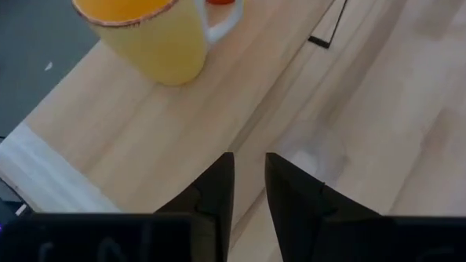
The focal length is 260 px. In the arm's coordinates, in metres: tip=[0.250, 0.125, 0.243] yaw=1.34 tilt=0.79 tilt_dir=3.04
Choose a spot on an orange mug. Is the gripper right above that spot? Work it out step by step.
Orange mug: at (147, 19)
Where the gripper would land: (262, 216)
Gap right in the image: about -0.060 m
Gap up in the image: about 0.092 m
Image right, in the arm's axes = (cos(yaw), sin(yaw)) = (cos(1.34), sin(1.34)) = (0.229, 0.973)
Image up, in the arm's axes = (-sin(yaw), cos(yaw)) = (-0.973, 0.229)
Move = gap right * image right + gap up * image up = -0.060 * (0.229, 0.973) + 0.092 * (-0.973, 0.229) = (-0.103, -0.037) m
Target = tip + move = (0.250, 0.125) + (-0.103, -0.037) = (0.147, 0.088) m
Length of the move = sqrt((-0.103)^2 + (-0.037)^2) = 0.109 m
Lined up (within 0.02 m)? 0.109 >= 0.02, so no
